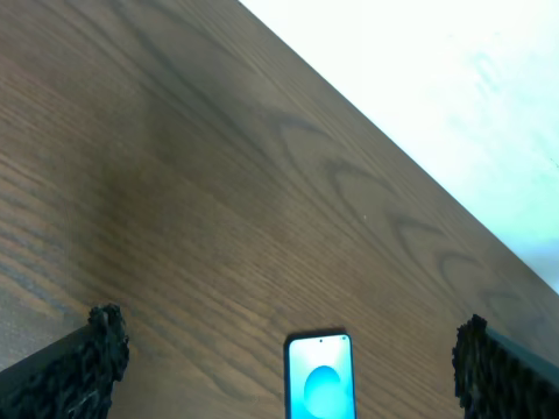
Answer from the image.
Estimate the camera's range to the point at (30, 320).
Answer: 10.1 inches
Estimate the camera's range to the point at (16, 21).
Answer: 11.6 inches
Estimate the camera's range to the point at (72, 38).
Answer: 12.3 inches
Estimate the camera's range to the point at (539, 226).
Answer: 20.8 inches
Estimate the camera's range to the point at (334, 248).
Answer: 16.0 inches
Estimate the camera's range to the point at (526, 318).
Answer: 22.6 inches
